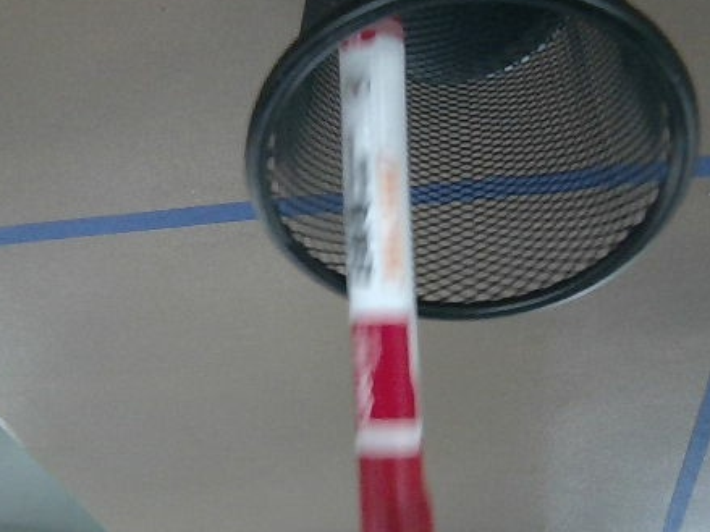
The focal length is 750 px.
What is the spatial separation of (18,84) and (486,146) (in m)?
0.165

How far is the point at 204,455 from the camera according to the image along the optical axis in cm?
45.8

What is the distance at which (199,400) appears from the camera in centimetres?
41.1

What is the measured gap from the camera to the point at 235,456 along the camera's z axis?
0.457m

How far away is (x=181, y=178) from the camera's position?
293 mm

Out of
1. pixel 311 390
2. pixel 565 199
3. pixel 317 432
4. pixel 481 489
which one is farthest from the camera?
pixel 481 489

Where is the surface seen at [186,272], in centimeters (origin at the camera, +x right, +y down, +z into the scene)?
(-7.5, 0.3, 33.3)

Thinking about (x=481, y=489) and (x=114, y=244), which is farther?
(x=481, y=489)

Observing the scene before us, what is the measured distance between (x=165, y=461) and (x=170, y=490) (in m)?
0.041

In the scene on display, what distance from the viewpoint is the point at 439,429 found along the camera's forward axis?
0.420 metres

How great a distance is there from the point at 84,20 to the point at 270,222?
0.126m

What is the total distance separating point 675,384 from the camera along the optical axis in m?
0.375

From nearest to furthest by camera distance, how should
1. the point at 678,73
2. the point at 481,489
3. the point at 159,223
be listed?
1. the point at 678,73
2. the point at 159,223
3. the point at 481,489

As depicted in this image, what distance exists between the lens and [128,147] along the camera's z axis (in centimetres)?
28.3

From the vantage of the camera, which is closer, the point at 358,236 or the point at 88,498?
the point at 358,236

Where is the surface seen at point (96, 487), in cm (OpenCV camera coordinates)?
(-17.3, 14.8, 49.8)

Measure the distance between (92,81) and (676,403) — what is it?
1.038ft

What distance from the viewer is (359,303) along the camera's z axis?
14.2cm

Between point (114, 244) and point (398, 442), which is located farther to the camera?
point (114, 244)

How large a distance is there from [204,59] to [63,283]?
0.476 ft

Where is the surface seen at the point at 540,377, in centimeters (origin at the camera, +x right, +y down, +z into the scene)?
(9.3, 5.6, 37.7)

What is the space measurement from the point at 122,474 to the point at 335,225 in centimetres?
35.7

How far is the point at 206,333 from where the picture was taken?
0.366m
